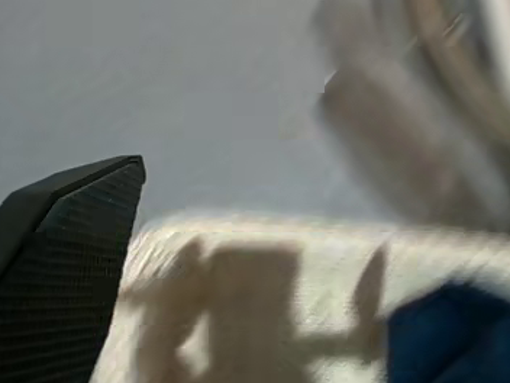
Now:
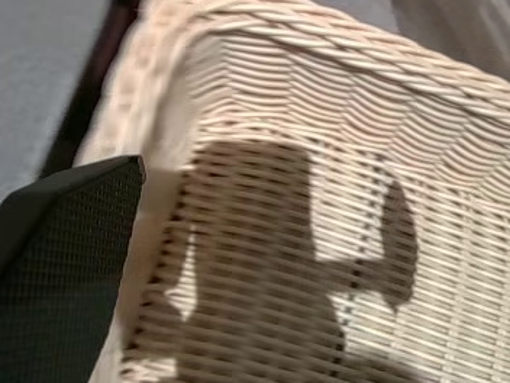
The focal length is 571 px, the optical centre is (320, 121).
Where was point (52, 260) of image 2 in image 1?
on the gripper
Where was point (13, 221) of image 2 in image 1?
on the gripper
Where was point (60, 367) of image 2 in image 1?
on the gripper
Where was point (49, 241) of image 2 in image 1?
on the gripper
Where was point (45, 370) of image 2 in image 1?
on the gripper
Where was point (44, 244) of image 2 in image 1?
on the gripper
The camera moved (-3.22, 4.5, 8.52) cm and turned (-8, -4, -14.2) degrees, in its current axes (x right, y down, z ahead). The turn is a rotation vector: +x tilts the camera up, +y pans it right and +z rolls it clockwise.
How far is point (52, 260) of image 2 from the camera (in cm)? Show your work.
In image 1: it moves with the camera, so can't triangulate
Depth ≈ 7.7 cm
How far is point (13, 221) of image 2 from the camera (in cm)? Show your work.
In image 1: it moves with the camera, so can't triangulate
Depth ≈ 7.6 cm
